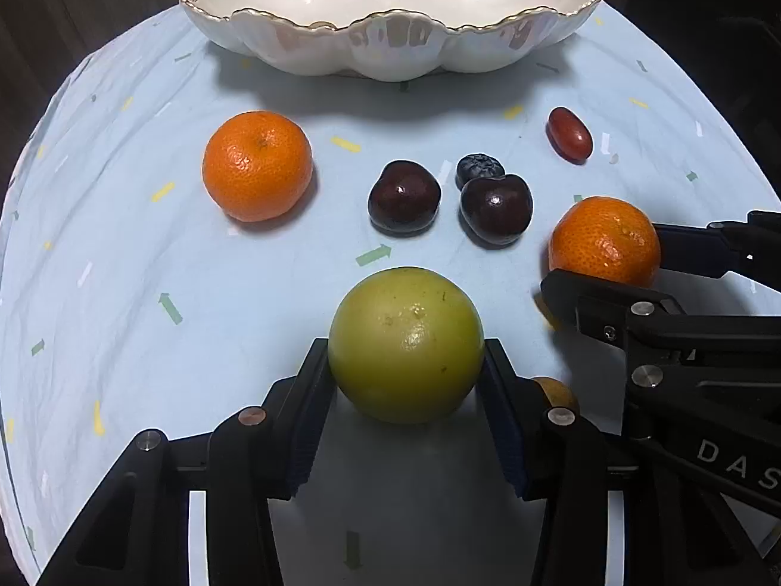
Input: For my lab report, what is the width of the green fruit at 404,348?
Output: Just about 43 mm.
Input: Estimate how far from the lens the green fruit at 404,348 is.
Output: It's about 88 mm away.
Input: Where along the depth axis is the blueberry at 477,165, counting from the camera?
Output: Around 152 mm.
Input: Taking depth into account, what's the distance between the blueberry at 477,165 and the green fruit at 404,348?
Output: Looks like 94 mm.
